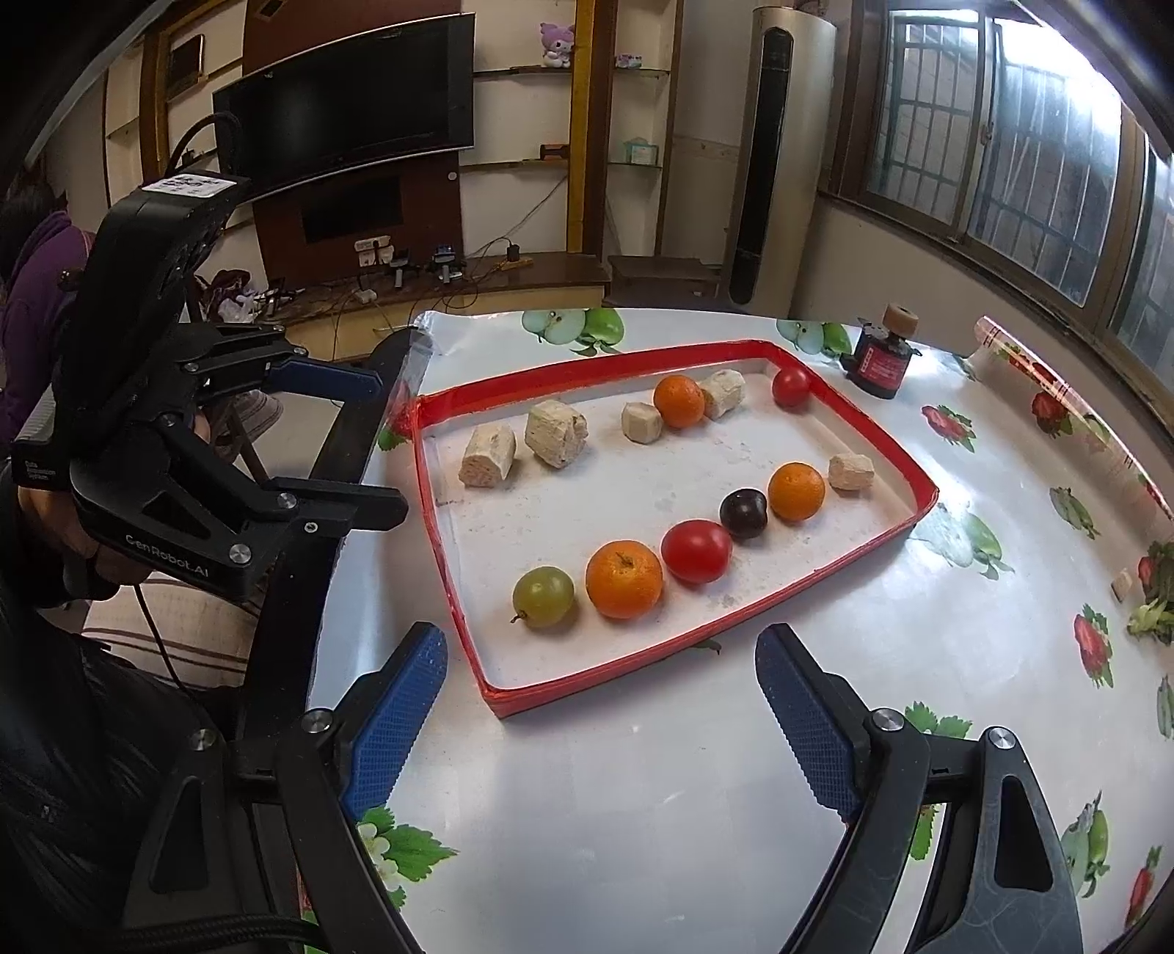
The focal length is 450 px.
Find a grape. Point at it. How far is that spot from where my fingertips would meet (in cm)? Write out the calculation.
Where the fingertips would meet: pixel (602, 629), depth ≈ 12.9 cm
Grape: pixel (544, 596), depth ≈ 18.7 cm
Forward = object depth - fingertip depth = 18.7 - 12.9 = 5.8 cm
Right of the fingertips ≈ -2.4 cm
Down from the fingertips ≈ 0.2 cm
Total distance = sqrt(forward^2 + right^2 + down^2) = sqrt(5.8^2 + (-2.4)^2 + 0.2^2) = 6.3 cm
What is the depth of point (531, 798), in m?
0.148
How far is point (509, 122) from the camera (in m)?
1.401
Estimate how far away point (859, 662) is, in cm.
19.1
